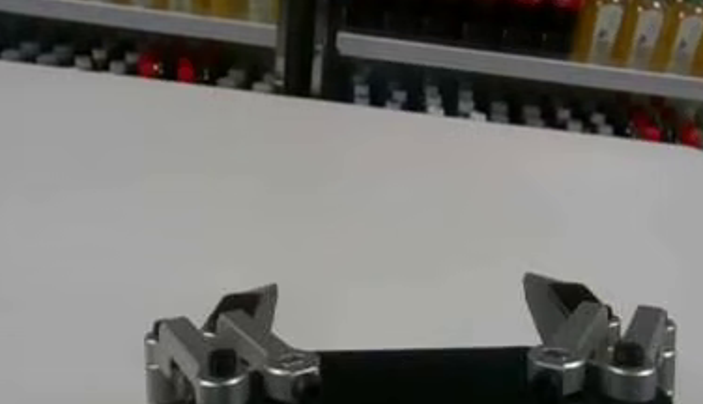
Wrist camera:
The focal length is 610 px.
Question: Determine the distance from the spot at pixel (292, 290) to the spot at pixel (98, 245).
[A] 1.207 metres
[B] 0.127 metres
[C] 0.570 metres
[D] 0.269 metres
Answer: [B]

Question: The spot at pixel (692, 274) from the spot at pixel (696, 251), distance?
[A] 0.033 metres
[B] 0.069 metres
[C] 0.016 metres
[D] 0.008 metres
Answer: [A]

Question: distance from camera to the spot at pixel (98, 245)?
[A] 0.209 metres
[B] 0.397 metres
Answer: [B]

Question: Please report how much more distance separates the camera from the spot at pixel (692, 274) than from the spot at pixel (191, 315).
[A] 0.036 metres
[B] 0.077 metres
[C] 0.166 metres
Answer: [B]

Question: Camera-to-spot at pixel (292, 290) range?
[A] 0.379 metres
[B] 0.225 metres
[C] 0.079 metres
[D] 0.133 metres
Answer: [A]

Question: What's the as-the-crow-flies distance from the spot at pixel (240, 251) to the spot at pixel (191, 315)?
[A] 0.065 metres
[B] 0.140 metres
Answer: [A]

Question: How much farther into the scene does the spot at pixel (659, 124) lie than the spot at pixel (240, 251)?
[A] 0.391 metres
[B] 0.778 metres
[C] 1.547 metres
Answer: [B]

